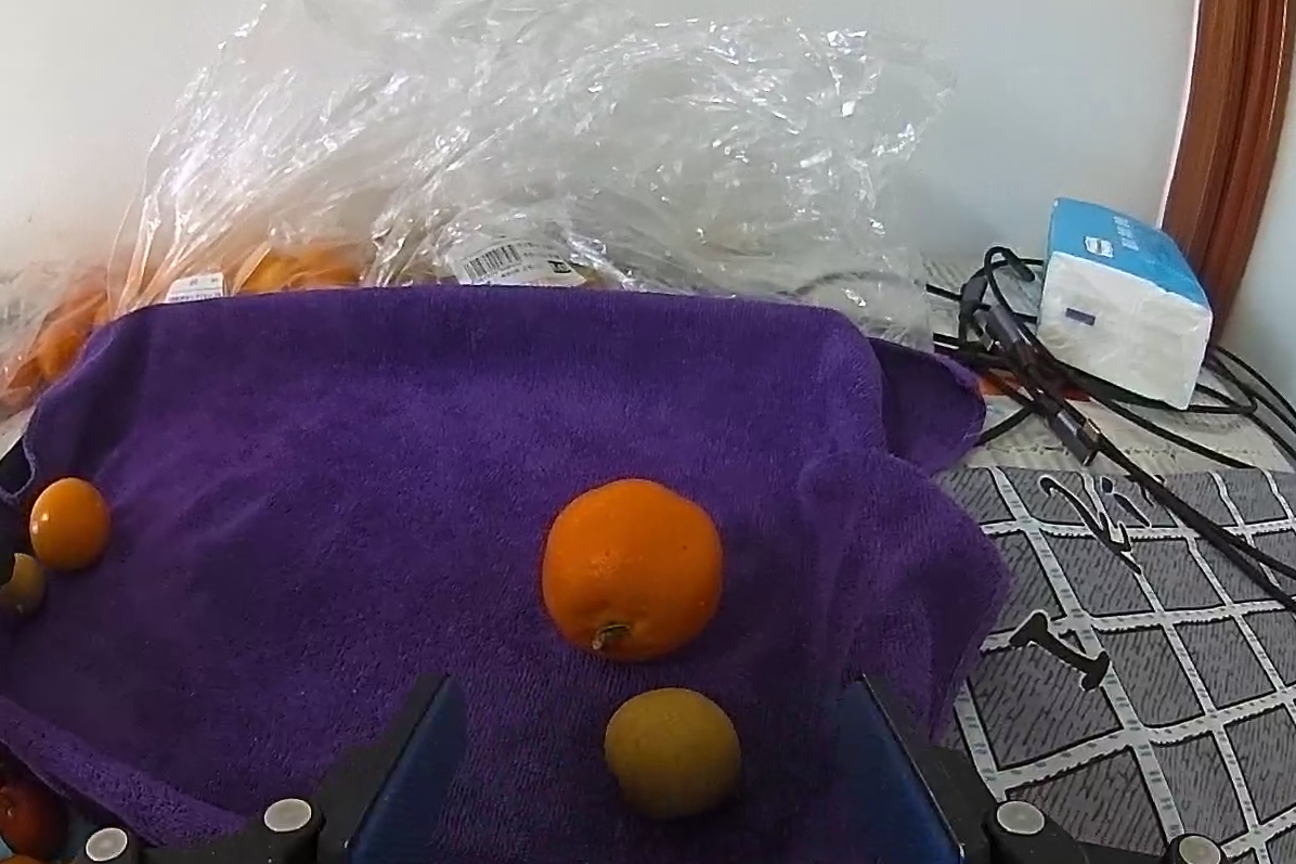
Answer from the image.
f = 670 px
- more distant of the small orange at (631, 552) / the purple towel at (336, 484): purple towel
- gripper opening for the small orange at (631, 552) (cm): 4
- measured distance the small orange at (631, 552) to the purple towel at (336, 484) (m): 0.12
